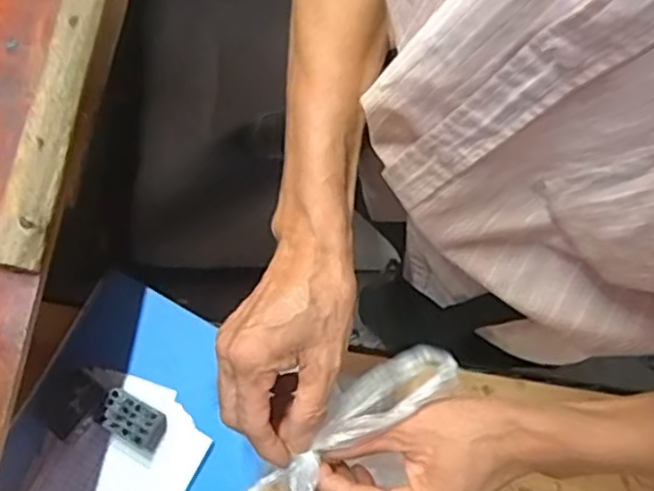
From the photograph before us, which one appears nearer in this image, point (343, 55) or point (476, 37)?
point (476, 37)

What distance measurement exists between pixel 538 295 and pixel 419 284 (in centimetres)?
25.5

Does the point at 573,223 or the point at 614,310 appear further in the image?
the point at 614,310

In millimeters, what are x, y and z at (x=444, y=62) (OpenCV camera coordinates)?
(51, -82, 316)

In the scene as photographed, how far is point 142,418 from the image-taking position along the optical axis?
58.2cm

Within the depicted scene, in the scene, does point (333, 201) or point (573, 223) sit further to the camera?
point (333, 201)

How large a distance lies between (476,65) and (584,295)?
191 mm

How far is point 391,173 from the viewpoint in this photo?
0.398 meters

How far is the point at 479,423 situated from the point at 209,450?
288 mm

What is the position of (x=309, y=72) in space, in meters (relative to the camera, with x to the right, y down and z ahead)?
(-0.012, -0.106, 0.421)

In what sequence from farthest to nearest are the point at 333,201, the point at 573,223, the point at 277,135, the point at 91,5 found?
1. the point at 277,135
2. the point at 91,5
3. the point at 333,201
4. the point at 573,223

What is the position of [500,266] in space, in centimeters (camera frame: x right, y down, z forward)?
(10.3, 1.3, 43.3)

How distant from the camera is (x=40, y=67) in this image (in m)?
0.455

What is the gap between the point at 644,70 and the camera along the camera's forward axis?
26.6 centimetres

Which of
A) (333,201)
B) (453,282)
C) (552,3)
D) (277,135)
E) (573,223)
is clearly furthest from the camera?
(277,135)

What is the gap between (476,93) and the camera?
31.9 cm

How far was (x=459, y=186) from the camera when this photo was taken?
37.7cm

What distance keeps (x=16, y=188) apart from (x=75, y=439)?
10.86 inches

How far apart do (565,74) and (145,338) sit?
45.6 centimetres

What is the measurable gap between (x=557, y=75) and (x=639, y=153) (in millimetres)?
46

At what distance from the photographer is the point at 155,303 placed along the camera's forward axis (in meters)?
0.631

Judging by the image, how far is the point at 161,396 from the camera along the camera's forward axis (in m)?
0.613

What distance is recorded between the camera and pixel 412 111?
354 mm
